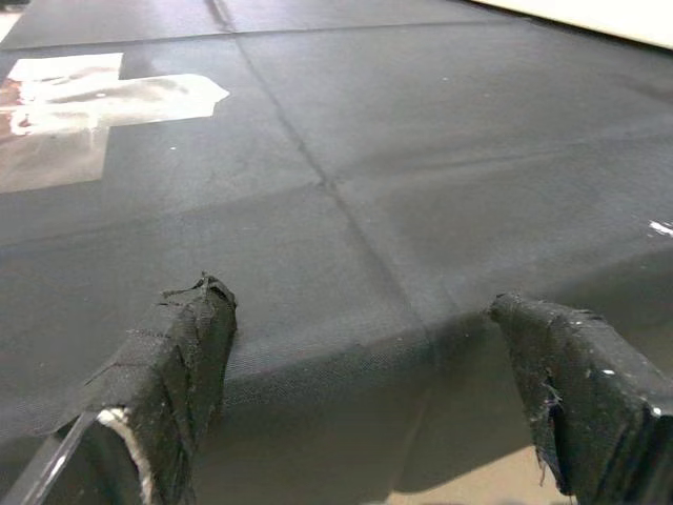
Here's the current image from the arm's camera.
distance camera to the surface at column 453, row 38 = 33.5 cm
the surface at column 554, row 121 depth (from camera) = 22.7 cm
the surface at column 625, row 483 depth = 6.2 cm
camera proximity the surface at column 45, row 278 vs the surface at column 179, row 41 = the surface at column 45, row 278
line length the surface at column 453, row 38 to the surface at column 625, row 483 = 34.5 cm
the surface at column 159, row 49 range from camera = 29.2 cm
